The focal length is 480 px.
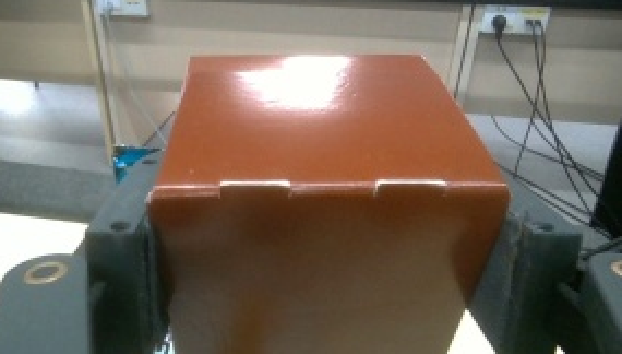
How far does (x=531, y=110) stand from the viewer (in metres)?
1.508

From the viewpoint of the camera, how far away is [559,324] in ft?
0.250

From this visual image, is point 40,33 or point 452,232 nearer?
point 452,232

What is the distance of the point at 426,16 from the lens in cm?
140.1

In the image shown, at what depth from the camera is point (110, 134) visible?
166.2 centimetres

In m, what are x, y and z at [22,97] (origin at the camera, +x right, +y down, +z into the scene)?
(-1.490, -0.410, 2.294)

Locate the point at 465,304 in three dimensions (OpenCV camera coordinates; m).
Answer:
(0.027, 0.023, 0.090)

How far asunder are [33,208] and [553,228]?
176.1 centimetres

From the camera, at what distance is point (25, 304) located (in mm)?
59

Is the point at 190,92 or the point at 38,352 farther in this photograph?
the point at 190,92

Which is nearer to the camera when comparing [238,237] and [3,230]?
[238,237]

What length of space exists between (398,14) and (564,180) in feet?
3.006

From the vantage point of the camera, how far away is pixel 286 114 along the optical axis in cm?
8.4

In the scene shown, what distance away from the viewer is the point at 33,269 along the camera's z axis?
6.7cm

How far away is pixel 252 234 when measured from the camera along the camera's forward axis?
7.3 cm

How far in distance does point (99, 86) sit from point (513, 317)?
1700 millimetres

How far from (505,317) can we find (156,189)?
0.193ft

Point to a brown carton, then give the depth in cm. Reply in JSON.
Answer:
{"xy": [326, 215], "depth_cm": 7.3}
